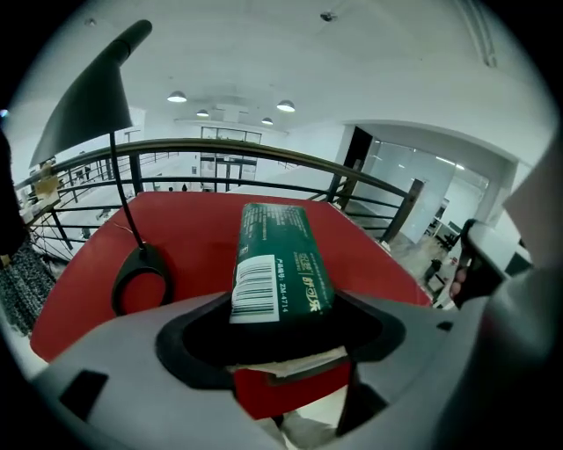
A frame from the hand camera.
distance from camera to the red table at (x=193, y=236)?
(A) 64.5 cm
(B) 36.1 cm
B
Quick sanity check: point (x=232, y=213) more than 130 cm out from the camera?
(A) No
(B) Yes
A
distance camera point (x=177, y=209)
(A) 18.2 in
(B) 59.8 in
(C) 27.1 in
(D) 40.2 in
A
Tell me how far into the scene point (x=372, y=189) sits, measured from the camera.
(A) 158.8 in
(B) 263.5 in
A
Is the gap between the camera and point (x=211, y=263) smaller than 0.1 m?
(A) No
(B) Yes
A
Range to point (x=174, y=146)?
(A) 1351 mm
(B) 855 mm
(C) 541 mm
C
